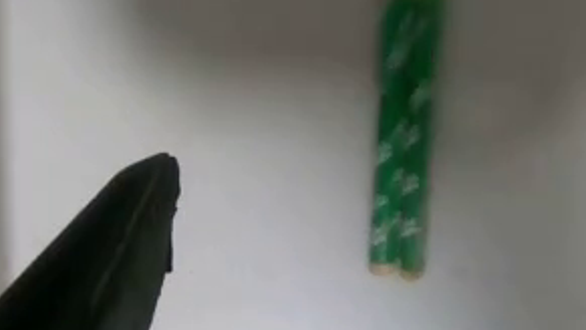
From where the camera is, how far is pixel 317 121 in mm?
166

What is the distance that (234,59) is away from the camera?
16.6 cm

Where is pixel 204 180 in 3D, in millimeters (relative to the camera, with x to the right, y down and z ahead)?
(-23, 4, 177)

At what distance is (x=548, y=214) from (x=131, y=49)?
112 millimetres

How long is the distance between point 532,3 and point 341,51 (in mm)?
46

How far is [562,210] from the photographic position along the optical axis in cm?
15.9

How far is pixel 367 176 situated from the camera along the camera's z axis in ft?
0.547

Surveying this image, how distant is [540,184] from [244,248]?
0.264ft

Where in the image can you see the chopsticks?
[411,139]

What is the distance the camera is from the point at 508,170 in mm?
159

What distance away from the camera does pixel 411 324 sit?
0.586ft

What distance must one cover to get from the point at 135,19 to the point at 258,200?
0.054m

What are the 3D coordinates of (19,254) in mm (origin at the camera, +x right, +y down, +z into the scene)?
(-78, 26, 199)

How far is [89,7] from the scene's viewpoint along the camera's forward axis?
0.169 metres

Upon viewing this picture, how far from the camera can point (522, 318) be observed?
0.559ft
